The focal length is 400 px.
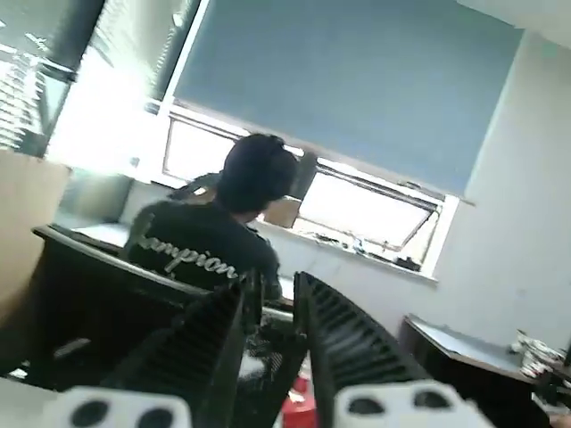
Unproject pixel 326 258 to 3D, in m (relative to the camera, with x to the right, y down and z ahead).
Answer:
(0.191, 0.258, 2.345)

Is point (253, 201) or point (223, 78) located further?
point (223, 78)

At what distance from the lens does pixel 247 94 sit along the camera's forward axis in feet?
7.409

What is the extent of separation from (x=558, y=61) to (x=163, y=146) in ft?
7.810

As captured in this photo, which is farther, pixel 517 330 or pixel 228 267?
pixel 517 330

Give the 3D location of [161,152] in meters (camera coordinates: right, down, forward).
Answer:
(-0.779, -0.360, 2.375)

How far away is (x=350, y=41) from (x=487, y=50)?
800 millimetres

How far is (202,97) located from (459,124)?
57.79 inches

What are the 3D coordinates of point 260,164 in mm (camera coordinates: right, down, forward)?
(-88, -131, 1067)

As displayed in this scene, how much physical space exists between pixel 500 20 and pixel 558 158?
880 mm

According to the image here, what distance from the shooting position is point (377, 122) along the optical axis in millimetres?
2298

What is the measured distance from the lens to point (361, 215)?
2426 millimetres

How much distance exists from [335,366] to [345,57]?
2.384 m

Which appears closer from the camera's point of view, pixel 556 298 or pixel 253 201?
pixel 253 201

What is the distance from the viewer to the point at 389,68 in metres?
2.287

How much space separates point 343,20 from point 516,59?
3.399ft

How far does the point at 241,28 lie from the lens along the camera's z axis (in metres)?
2.239

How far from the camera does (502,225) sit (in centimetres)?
240.9

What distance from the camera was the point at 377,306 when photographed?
2372 millimetres

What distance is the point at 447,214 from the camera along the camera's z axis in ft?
7.802

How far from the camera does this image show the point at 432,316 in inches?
94.28
